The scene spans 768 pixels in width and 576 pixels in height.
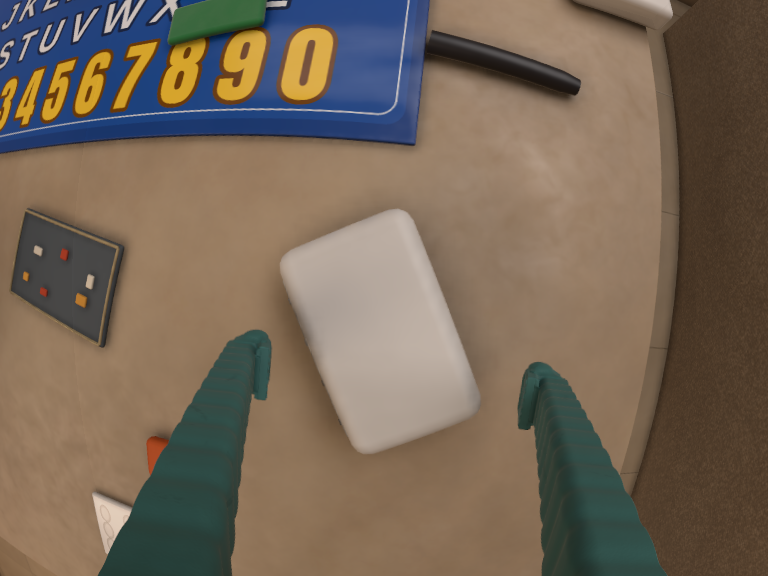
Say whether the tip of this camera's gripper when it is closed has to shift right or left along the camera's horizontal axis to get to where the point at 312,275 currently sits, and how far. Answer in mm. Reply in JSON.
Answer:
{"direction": "left", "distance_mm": 66}

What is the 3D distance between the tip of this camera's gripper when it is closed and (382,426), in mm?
49

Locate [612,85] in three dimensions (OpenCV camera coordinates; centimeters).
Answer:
(27.1, -24.0, 37.4)

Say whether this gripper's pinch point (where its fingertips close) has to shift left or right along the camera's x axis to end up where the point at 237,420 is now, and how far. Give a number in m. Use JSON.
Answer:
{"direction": "left", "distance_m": 0.063}

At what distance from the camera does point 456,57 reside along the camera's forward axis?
365mm

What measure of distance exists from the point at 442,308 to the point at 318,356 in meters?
0.107

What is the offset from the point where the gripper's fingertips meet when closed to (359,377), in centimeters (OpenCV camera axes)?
(-2.9, 0.3, 1.7)

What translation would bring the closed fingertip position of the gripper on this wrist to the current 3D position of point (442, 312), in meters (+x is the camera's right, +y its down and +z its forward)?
(0.037, -0.049, 0.017)

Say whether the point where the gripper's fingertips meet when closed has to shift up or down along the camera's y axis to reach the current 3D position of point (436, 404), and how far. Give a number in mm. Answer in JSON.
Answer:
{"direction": "down", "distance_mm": 26}

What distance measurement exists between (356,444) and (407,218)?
19.2cm

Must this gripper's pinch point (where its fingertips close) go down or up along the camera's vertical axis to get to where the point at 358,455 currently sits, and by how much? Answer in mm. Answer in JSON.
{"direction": "down", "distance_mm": 109}

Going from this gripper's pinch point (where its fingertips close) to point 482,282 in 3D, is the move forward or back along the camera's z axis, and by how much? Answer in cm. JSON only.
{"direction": "forward", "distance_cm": 9.1}

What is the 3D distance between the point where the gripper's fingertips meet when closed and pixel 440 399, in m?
0.045

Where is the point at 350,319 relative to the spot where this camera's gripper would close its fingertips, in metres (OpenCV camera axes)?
(-0.036, -0.044, 0.016)

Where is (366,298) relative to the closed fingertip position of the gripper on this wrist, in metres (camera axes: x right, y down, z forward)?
(-0.023, -0.060, 0.015)

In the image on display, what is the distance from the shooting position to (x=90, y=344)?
0.404 m

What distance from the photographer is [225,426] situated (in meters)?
0.123

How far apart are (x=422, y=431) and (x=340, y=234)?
174 millimetres

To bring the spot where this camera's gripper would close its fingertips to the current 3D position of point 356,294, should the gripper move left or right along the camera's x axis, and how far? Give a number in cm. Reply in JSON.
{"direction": "left", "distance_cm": 3.1}

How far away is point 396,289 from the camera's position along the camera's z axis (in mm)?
309
